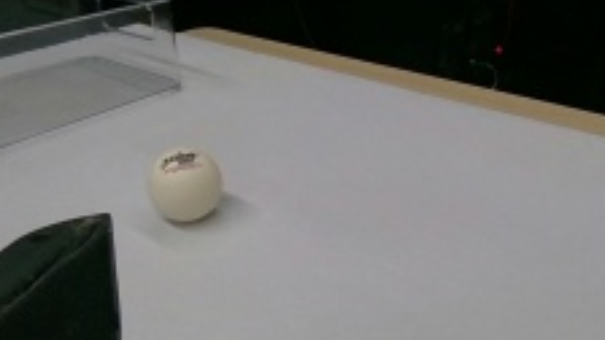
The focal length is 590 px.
**How much jaw opening does the white ping-pong ball require in inches? Return JSON.**
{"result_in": 1.4}

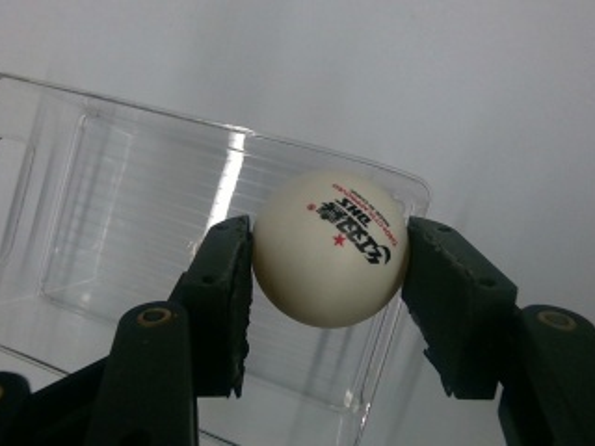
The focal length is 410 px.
**How much jaw opening does the white ball require in inches? Return JSON.**
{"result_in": 1.3}

